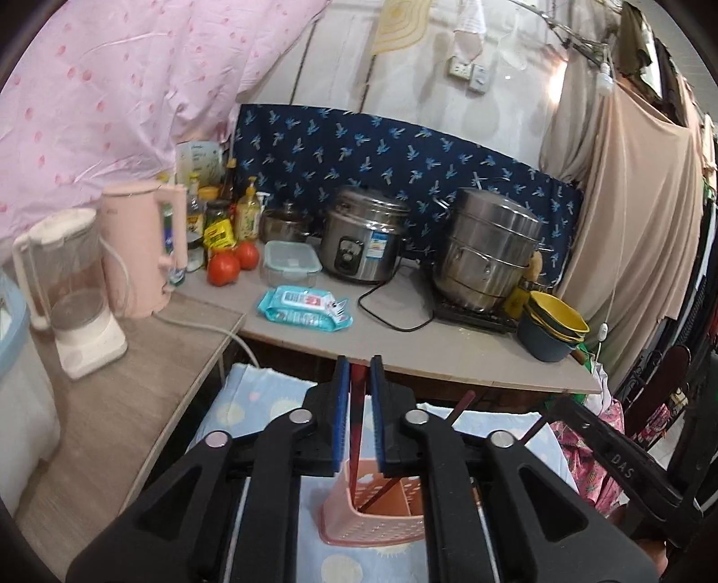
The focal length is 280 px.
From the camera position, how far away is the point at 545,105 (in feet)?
2.67

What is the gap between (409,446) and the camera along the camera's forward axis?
0.07 meters

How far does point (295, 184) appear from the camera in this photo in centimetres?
98.3

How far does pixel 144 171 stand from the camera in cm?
50.8

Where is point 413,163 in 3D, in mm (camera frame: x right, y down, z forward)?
(192, -450, 893)

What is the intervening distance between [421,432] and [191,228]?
0.81 m

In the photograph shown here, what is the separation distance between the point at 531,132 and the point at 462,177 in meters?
0.46

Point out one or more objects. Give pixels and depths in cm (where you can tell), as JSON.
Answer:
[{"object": "pink kettle", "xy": [144, 251], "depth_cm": 37.1}, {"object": "pink perforated utensil basket", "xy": [375, 523], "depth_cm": 17.8}, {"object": "blender", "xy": [79, 291]}, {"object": "red chopstick", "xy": [357, 430]}]

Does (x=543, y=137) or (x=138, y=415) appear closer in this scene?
(x=138, y=415)

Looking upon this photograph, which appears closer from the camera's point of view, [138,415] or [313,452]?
[313,452]

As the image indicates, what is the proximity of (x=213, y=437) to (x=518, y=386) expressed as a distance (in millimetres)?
687

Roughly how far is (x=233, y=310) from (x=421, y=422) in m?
0.52

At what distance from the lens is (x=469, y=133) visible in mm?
923

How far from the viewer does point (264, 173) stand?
0.97 m

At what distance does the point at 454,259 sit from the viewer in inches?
28.21

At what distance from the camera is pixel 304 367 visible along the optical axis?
1.855 ft

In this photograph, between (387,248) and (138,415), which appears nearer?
(138,415)

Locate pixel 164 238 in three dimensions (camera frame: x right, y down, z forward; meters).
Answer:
(-0.366, -0.097, 0.415)
